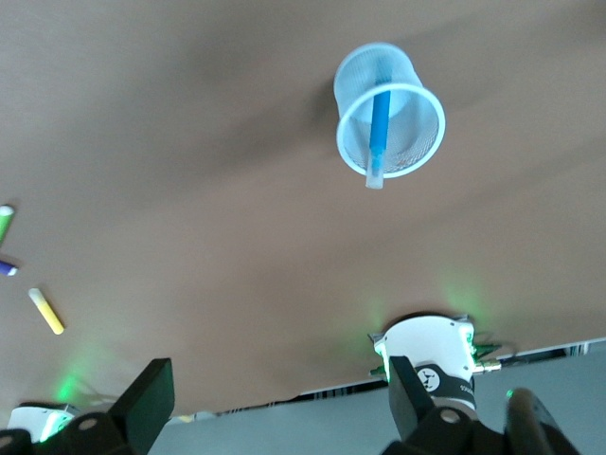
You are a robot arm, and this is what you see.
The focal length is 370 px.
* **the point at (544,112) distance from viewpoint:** 39.3 centimetres
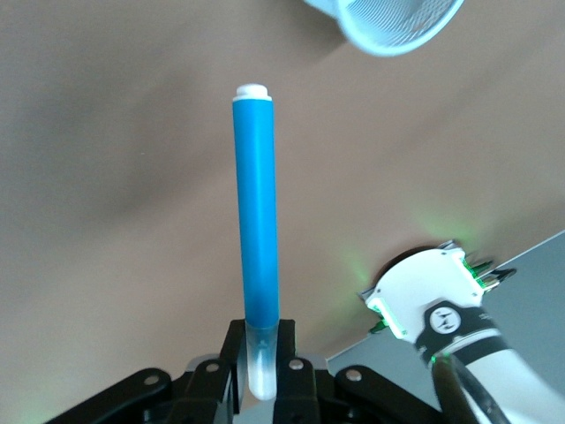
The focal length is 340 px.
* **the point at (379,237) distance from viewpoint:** 50.4 centimetres
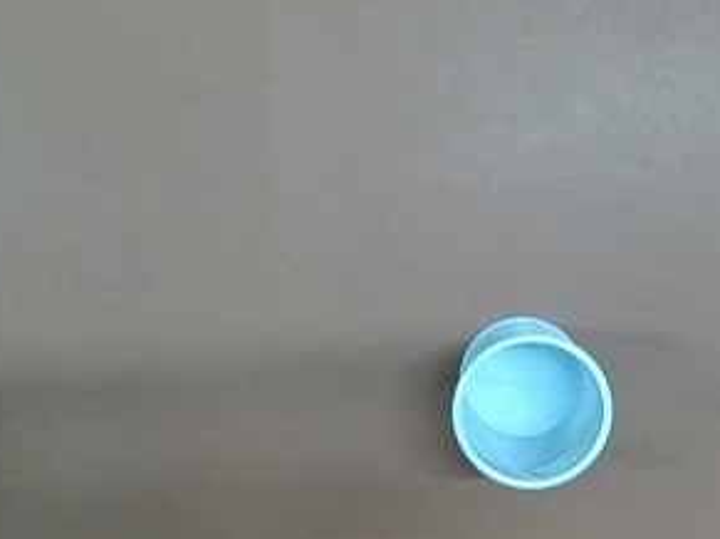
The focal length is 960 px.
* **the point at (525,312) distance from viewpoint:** 62.1 centimetres
